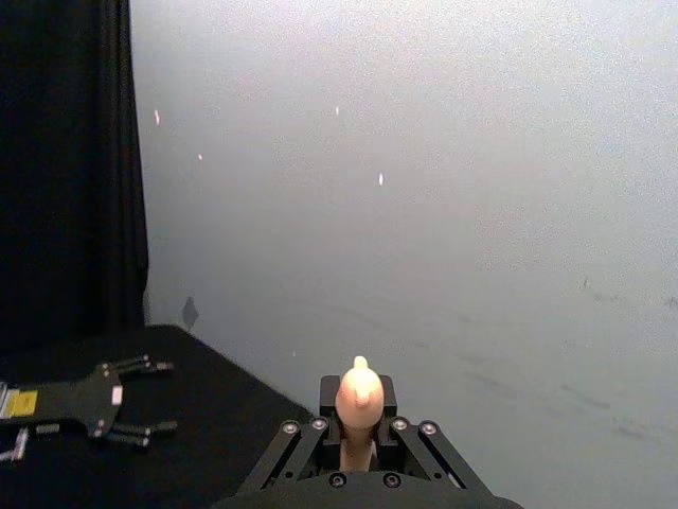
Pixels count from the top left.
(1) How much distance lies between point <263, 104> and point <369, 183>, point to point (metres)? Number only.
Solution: 0.242
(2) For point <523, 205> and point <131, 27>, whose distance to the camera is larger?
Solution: point <131, 27>
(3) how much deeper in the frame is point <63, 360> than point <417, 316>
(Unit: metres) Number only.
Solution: 0.247
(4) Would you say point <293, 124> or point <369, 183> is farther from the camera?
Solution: point <293, 124>
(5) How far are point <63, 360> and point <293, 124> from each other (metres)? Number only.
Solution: 0.584
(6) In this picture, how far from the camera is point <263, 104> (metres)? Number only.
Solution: 0.638
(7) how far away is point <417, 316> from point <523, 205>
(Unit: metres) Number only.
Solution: 0.174
